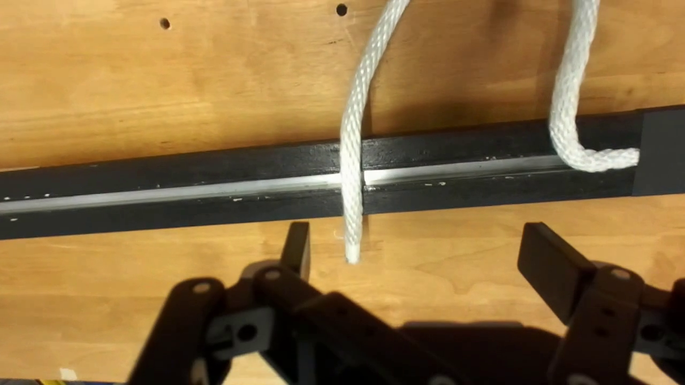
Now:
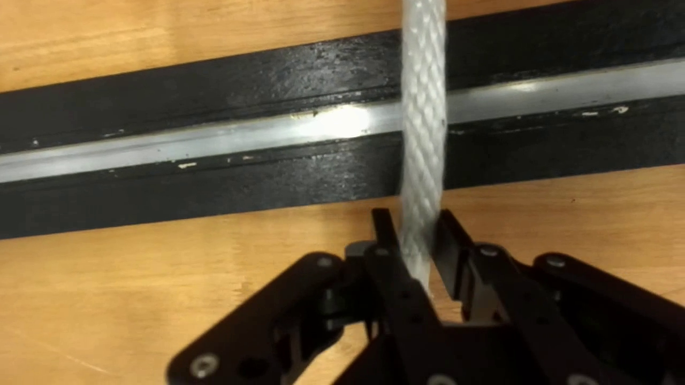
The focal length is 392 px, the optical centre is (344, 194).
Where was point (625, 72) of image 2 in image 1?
[448, 166]
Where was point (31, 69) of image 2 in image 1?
[129, 122]
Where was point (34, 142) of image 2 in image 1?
[157, 185]
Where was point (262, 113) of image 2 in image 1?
[275, 177]
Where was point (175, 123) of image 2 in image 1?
[231, 180]
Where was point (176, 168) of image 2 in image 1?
[231, 200]
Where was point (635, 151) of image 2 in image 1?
[451, 201]
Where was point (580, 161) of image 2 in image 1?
[427, 204]
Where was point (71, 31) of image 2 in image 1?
[153, 101]
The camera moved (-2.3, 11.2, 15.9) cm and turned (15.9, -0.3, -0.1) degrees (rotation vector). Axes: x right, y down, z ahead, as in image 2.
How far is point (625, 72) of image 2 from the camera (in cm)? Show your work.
Same point in image 1: (448, 166)
Lens distortion: small
Corrected for the turn = (448, 166) rotated by (-15.9, 0.3, 0.1) degrees = (452, 276)
Disparity in y = 276 - 72 = 204 px
Pixels from centre = 276 - 194 = 82 px
Depth = (focal length × move down - pixels from centre × move ahead) / disparity = (392 × 11.2 - 82 × 15.9) / 204 = (4390.4 - 1303.8) / 204 = 3086.6 / 204 = 15.1 cm
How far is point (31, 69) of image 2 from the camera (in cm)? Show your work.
Same point in image 1: (129, 122)
Lens distortion: small
Corrected for the turn = (129, 122) rotated by (-15.9, 0.3, 0.1) degrees = (134, 231)
Disparity in y = 231 - 69 = 162 px
Pixels from centre = 231 - 194 = 37 px
Depth = (focal length × move down - pixels from centre × move ahead) / disparity = (392 × 11.2 - 37 × 15.9) / 162 = (4390.4 - 588.3) / 162 = 3802.1 / 162 = 23.5 cm
